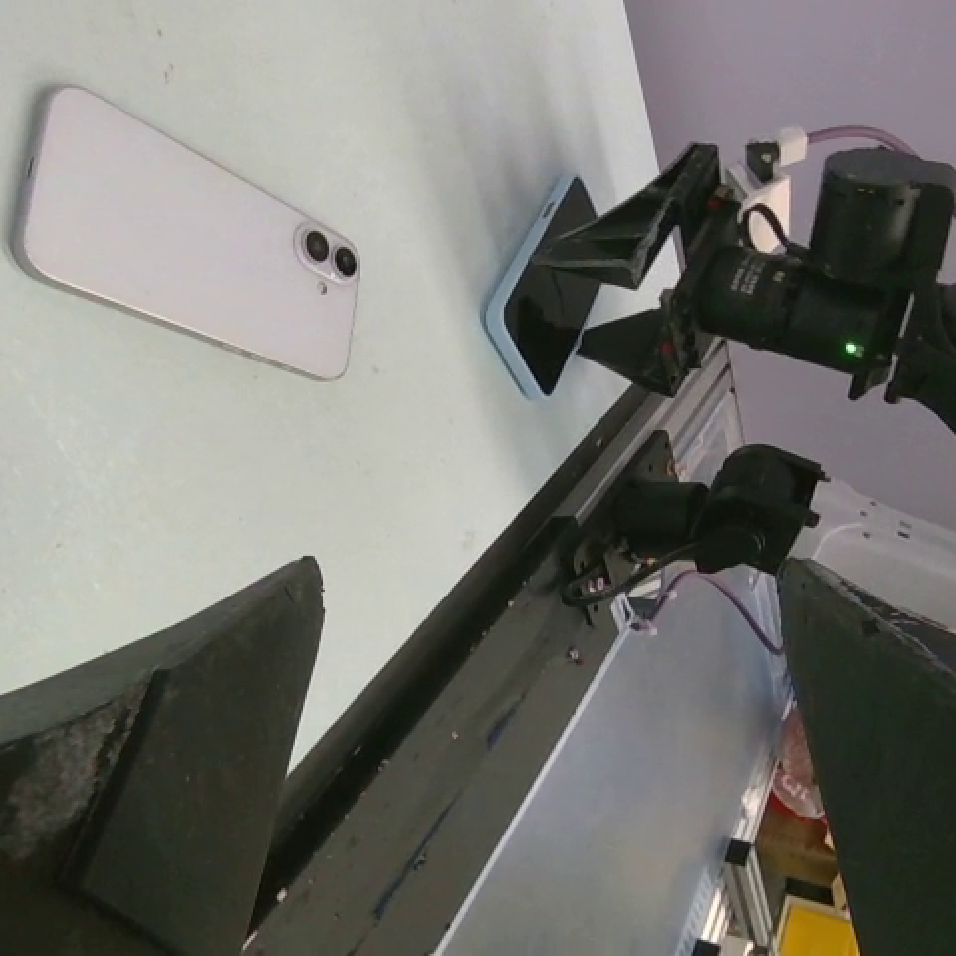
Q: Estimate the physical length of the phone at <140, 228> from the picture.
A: 142 millimetres
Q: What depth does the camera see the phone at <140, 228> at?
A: 292 millimetres
